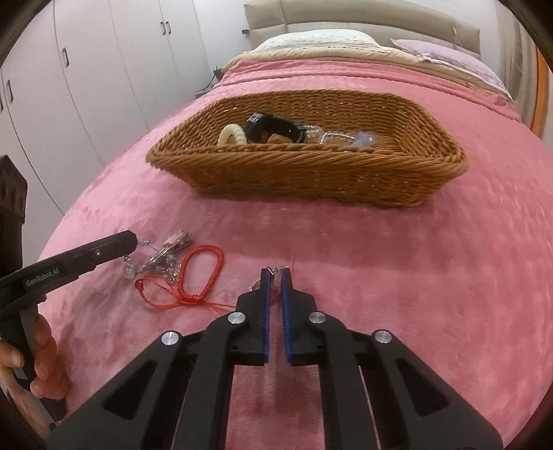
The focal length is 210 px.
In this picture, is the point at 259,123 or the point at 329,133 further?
the point at 329,133

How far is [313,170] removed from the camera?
149 millimetres

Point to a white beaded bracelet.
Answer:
(232, 134)

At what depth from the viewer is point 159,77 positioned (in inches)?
41.38

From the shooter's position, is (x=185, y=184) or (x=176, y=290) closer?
(x=176, y=290)

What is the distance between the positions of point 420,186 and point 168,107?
161.5 cm

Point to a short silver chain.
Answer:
[255,284]

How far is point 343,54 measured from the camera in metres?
0.727

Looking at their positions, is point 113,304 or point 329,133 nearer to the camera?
point 113,304

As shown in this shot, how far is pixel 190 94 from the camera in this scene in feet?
4.591

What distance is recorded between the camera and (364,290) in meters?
0.122

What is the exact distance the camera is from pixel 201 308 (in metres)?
0.131

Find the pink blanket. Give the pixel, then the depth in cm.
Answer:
[397,263], 13.0 cm

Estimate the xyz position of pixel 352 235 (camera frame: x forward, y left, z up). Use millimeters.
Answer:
(152, -58, -8)

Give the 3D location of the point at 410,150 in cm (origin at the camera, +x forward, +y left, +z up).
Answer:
(19.0, -14.8, 8.2)

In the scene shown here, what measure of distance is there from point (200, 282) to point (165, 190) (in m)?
0.152

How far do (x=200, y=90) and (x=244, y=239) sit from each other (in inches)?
72.30

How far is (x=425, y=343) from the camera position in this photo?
0.089 m

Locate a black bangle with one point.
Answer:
(277, 126)

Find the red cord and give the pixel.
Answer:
(200, 273)

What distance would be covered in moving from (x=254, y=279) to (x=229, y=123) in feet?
0.815

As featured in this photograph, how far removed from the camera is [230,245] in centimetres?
16.4

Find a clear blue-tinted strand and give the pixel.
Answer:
(353,138)
